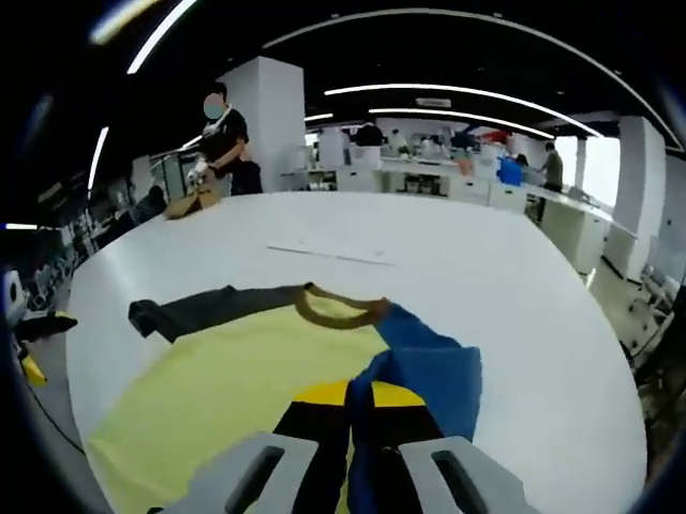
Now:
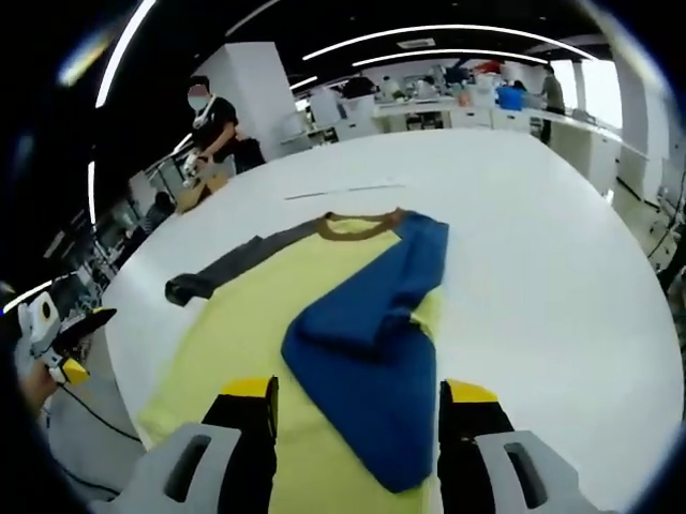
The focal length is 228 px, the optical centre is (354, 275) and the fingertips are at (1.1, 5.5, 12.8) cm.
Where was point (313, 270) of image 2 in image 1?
[284, 352]
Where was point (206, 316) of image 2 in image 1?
[165, 363]
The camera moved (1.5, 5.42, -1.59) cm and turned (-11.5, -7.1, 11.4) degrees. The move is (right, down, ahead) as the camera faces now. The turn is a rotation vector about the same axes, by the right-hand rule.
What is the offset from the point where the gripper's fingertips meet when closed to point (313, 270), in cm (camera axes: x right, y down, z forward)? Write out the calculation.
In image 1: (284, 352)
Lens distortion: too large to triangulate
Depth by eye ≈ 27.9 cm
Right of the camera = (x - centre x) × depth / focal length = (313 - 354) × 27.9 / 228 = -5.0 cm
Down from the camera = (y - centre y) × depth / focal length = (270 - 275) × 27.9 / 228 = -0.6 cm
Offset = (right, down, depth) - fingertips = (-5.0, -0.6, 27.9) - (1.1, 5.5, 12.8) = (-6.1, -6.1, 15.1) cm
Is that point where the fingertips would close? no
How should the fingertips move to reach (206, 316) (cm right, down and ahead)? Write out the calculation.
In image 1: (165, 363)
Lens distortion: too large to triangulate
Depth by eye ≈ 27.5 cm
Right of the camera ≈ -21.5 cm
Down from the camera ≈ 5.9 cm
Offset = (right, down, depth) - fingertips = (-21.5, 5.9, 27.5) - (1.1, 5.5, 12.8) = (-22.6, 0.4, 14.7) cm
Is that point where the fingertips would close? no
